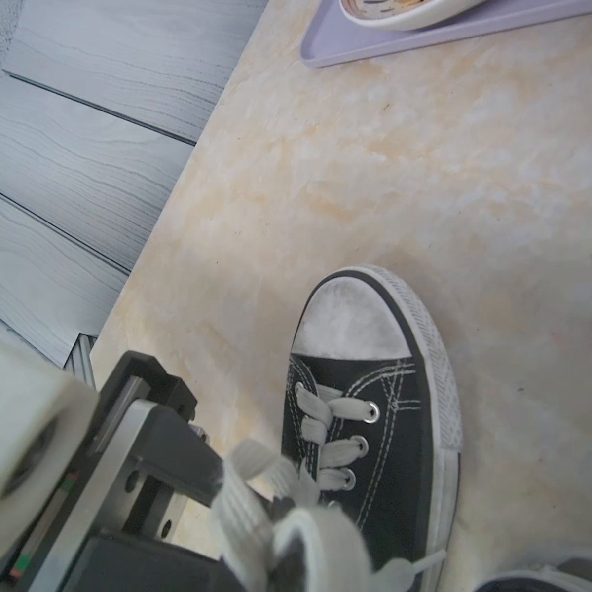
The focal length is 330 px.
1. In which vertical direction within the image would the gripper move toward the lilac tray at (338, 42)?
up
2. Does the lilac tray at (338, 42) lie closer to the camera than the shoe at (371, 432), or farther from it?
farther
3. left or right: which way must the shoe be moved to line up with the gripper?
left
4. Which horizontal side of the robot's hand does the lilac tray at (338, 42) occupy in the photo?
right
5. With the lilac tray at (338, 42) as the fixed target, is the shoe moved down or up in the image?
up
